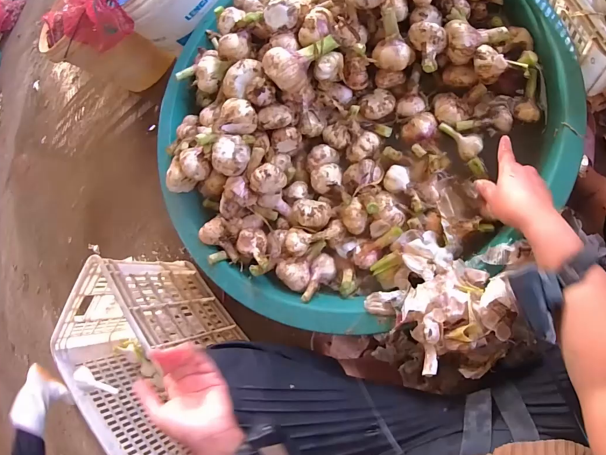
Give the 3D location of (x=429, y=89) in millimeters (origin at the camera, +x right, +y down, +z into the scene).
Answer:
(203, -226, 528)

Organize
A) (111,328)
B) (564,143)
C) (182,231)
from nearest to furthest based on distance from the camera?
1. (564,143)
2. (182,231)
3. (111,328)

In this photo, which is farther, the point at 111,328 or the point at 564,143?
the point at 111,328

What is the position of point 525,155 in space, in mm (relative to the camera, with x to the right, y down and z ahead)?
(340, -110, 467)

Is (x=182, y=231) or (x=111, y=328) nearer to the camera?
(x=182, y=231)

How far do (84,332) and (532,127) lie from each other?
3.433 ft

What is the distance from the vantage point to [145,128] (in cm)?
106.5

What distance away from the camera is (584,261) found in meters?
0.264

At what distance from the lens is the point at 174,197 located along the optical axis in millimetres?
630

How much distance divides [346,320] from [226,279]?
20.6 cm

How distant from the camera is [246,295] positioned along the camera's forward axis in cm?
54.9

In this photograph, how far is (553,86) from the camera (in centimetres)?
41.6

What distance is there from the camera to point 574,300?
0.259 m

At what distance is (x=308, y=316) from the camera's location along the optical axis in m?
0.507

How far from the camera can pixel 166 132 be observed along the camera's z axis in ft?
2.173

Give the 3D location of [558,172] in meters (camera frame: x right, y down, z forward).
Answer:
(0.340, -0.072, 0.388)

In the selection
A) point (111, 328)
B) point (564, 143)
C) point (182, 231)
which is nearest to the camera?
point (564, 143)

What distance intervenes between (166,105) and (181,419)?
0.579m

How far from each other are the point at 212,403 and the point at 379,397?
0.706 ft

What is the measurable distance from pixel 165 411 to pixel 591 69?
745mm

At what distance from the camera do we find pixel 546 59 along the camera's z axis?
16.64 inches

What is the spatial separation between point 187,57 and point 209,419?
649mm
